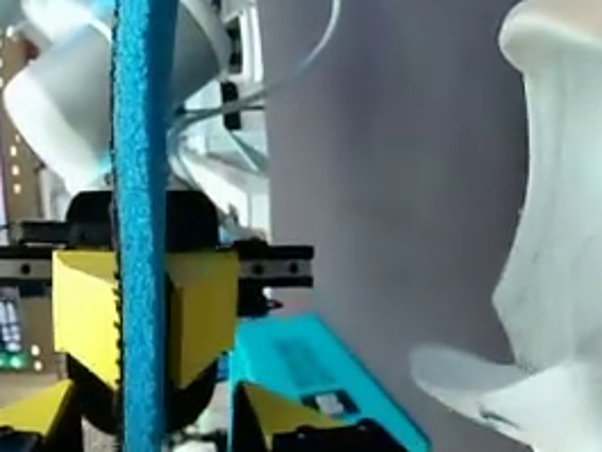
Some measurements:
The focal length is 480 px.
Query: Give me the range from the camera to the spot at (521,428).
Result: Roughly 12.9 centimeters from the viewpoint.
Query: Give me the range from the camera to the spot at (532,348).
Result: Roughly 17.6 centimeters from the viewpoint.
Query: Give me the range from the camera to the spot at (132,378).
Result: Roughly 7.3 centimeters from the viewpoint.
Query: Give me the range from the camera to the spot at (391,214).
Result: Roughly 50.8 centimeters from the viewpoint.
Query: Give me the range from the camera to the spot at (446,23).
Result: Roughly 36.5 centimeters from the viewpoint.
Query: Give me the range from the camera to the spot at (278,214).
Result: Roughly 95.1 centimeters from the viewpoint.
